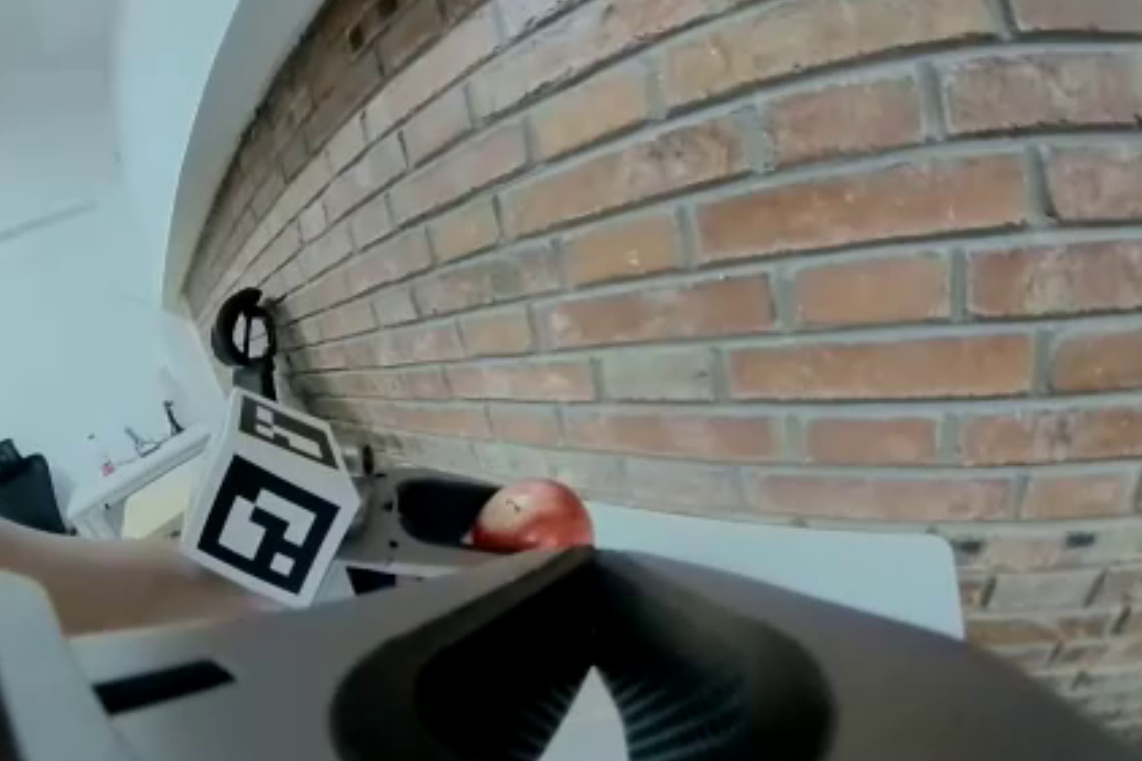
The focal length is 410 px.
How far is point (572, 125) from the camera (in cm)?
30.7
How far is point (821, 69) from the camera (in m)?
0.214
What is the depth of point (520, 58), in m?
0.302
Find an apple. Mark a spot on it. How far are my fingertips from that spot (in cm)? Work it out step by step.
Where the fingertips would meet: at (594, 546), depth ≈ 10.7 cm
Apple: at (534, 518), depth ≈ 23.8 cm
Forward = object depth − fingertip depth = 23.8 − 10.7 = 13.1 cm
Right of the fingertips ≈ -4.5 cm
Down from the fingertips ≈ 4.8 cm
Total distance = √(forward² + right² + down²) = √(13.1² + (-4.5)² + 4.8²) = 14.7 cm
